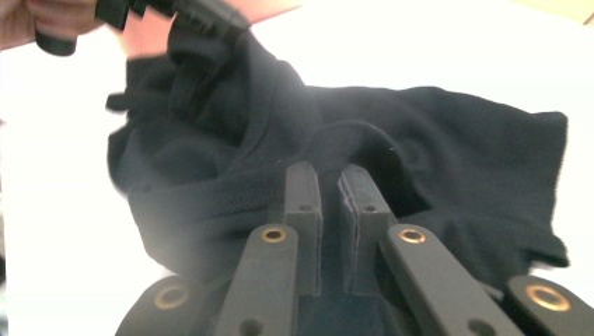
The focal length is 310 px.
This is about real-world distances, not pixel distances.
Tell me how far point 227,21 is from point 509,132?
200 millimetres

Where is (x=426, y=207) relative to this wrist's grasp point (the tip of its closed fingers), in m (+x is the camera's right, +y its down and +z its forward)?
(0.069, 0.018, 0.069)

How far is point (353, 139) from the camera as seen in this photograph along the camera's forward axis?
14.8cm

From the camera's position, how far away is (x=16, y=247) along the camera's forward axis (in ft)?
0.662

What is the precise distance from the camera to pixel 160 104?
21.3 cm

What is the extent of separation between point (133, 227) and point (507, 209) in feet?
0.790

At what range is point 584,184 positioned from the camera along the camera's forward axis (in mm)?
202

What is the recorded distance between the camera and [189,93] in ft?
0.670

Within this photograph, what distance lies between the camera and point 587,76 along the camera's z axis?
10.76 inches

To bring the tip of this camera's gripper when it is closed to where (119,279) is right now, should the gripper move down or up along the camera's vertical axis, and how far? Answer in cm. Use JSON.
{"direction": "down", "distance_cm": 6.1}

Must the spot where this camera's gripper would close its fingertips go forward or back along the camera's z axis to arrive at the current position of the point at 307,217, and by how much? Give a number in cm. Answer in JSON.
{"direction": "back", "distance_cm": 3.4}

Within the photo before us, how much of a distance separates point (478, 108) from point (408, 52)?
0.429 ft

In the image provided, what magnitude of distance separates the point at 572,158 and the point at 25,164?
16.56 inches

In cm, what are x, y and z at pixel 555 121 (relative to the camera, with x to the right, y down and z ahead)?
(17.7, -3.1, 20.6)

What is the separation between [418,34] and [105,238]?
357 mm

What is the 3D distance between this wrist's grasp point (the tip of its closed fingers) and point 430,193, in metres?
0.107

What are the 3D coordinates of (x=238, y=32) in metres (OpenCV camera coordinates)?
(-0.036, -0.085, 0.193)

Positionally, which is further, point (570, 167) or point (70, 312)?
point (570, 167)

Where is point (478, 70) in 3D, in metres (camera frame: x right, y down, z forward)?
(0.175, -0.093, 0.290)

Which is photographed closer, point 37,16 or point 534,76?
point 37,16

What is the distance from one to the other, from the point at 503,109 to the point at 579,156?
0.067m

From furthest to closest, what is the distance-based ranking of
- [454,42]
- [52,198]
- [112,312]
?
[454,42] > [52,198] > [112,312]

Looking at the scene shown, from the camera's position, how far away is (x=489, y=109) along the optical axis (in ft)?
0.699

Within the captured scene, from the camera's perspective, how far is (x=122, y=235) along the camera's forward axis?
0.663 feet

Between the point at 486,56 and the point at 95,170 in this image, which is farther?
the point at 486,56

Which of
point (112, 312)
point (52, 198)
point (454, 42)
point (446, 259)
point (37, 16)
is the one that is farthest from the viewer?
point (454, 42)

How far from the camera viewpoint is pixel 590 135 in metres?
0.230
